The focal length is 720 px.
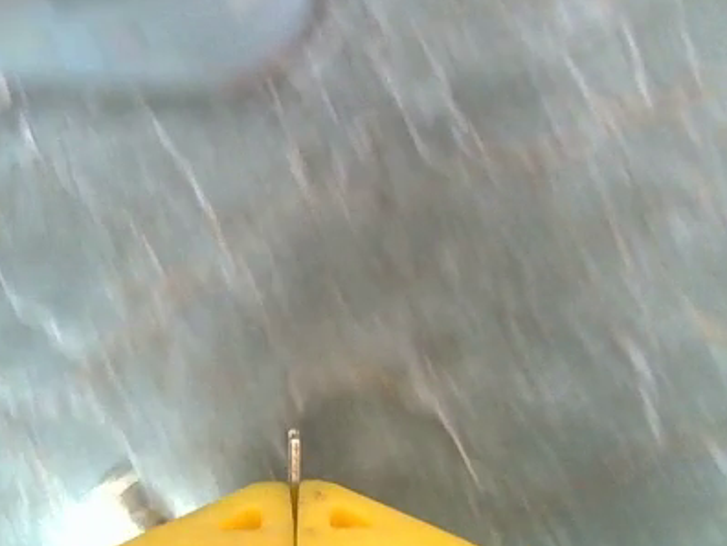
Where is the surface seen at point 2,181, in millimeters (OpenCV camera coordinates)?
(-50, -13, 94)

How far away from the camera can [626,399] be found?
0.302ft

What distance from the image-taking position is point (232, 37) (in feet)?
0.291

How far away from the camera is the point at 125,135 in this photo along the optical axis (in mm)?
92

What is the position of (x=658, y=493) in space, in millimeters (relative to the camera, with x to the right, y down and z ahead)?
(36, 27, 94)

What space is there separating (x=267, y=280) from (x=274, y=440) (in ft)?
0.072

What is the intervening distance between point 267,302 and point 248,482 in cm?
2.5

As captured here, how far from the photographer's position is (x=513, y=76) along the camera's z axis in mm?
87

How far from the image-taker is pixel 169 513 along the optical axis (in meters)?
0.100

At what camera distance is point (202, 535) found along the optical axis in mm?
76

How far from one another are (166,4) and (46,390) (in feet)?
0.182

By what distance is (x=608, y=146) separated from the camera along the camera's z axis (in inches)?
3.44

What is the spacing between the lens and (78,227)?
0.094m

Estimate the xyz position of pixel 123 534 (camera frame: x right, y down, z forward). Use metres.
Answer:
(-0.034, 0.037, 0.101)

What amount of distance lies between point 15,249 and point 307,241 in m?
0.041

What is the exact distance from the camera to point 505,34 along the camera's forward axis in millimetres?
86

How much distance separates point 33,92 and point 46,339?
3.4 cm

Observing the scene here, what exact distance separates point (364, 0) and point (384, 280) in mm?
35
